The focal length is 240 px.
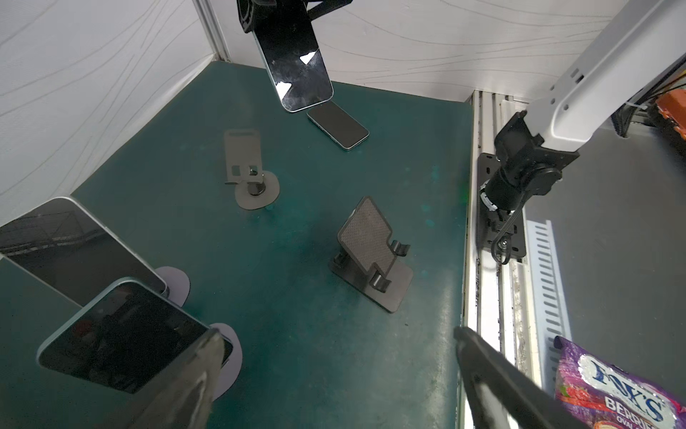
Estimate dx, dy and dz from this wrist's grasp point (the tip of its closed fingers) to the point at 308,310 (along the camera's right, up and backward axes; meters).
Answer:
(-0.043, -0.087, -0.246)

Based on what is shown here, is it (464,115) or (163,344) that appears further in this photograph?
(464,115)

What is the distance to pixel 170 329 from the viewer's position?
0.722ft

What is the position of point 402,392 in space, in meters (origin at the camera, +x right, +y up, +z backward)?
(0.076, -0.211, -0.291)

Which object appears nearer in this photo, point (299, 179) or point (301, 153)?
point (299, 179)

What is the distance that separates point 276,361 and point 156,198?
1.158ft

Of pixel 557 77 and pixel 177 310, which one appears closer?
pixel 177 310

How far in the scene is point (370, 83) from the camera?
0.658m

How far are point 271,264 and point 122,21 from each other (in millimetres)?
560

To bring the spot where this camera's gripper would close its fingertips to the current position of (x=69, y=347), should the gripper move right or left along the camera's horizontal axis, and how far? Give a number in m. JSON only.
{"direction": "left", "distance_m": 0.194}

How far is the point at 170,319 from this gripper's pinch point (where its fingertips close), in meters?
0.201

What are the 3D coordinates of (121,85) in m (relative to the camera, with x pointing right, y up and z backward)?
(-0.461, 0.239, -0.508)

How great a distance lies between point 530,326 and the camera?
0.323m

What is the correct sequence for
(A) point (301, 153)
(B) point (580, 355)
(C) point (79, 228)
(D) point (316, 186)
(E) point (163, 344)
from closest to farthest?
(E) point (163, 344), (C) point (79, 228), (B) point (580, 355), (D) point (316, 186), (A) point (301, 153)

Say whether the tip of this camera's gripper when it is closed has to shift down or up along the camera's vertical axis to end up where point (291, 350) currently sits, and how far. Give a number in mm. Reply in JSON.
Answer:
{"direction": "down", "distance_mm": 127}

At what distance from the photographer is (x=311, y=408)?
0.285 metres

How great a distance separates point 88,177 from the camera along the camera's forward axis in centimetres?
47.5

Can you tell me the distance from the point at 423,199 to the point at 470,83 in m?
0.348

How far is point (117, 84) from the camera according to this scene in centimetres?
50.0

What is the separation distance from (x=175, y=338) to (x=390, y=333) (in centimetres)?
24.8

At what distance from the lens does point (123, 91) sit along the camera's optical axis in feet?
1.685

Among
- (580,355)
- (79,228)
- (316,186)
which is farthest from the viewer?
(316,186)

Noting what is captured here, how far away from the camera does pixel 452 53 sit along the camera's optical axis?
54.5 centimetres

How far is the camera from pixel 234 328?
1.084ft

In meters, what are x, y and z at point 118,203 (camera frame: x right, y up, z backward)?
(-0.405, 0.004, -0.440)

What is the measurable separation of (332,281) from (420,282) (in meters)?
0.132

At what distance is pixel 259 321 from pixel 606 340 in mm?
459
